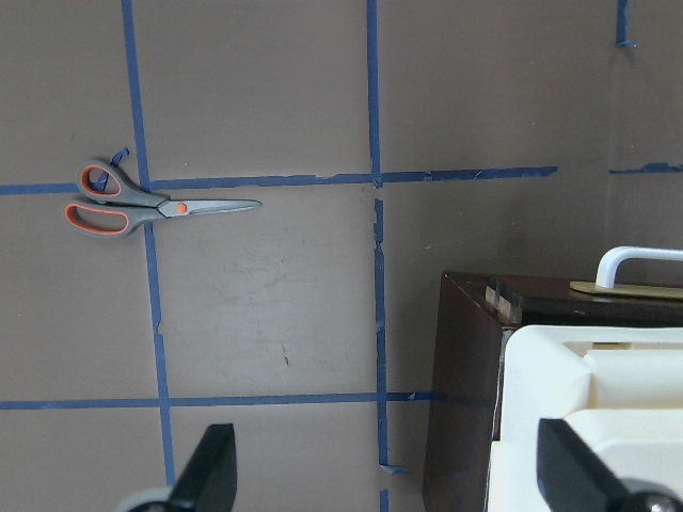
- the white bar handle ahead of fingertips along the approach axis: 19.9 centimetres
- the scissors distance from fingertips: 44.0 centimetres
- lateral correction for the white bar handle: Right: 18.0 centimetres
